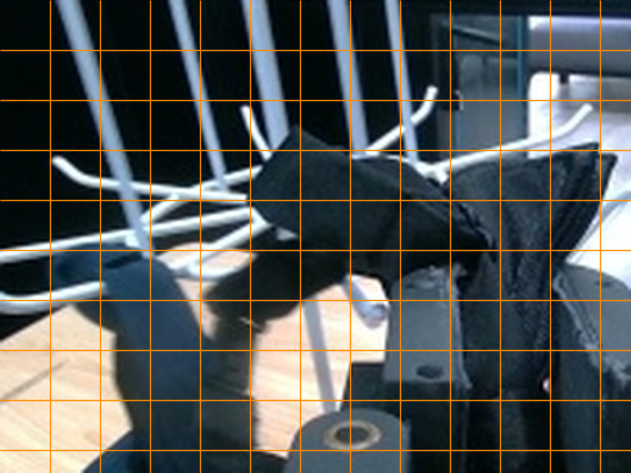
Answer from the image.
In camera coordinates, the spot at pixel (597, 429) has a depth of 7.1 centimeters.
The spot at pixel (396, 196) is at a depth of 10.8 centimeters.
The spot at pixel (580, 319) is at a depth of 8.3 centimeters.
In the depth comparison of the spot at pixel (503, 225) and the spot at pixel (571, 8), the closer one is the spot at pixel (503, 225).
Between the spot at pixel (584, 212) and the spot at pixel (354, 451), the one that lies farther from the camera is the spot at pixel (584, 212).
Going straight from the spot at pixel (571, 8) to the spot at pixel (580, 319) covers 104.4 centimeters.
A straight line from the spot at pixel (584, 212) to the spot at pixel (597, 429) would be 4.2 centimeters long.
